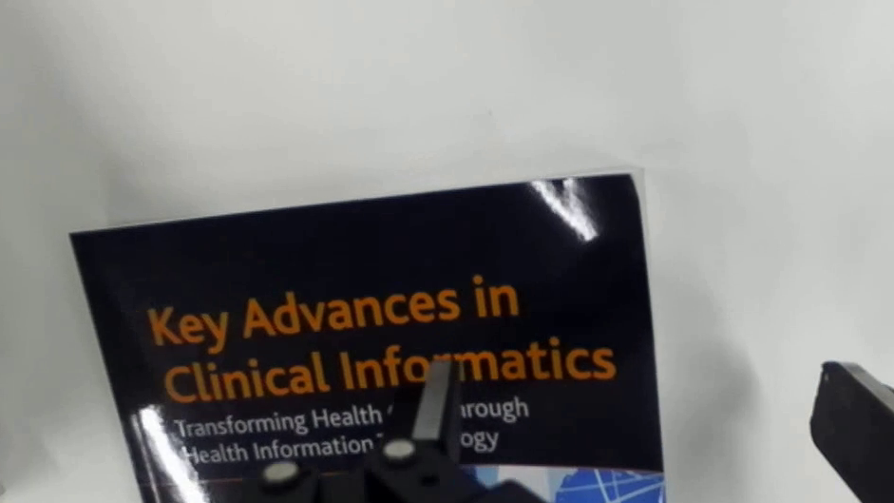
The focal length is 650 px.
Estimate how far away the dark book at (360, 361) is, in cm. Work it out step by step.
Actual span ~ 16.3 cm
Opposite edges: (122, 426), (648, 283)
Span in the image = sqrt((648 - 122)**2 + (426 - 283)**2) = 545 px
Distance = focal length * actual span / span in the image = 650 * 16.3 / 545 = 19.4 cm
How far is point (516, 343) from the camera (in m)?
0.180
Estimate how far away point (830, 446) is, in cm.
15.1
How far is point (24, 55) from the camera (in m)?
0.178
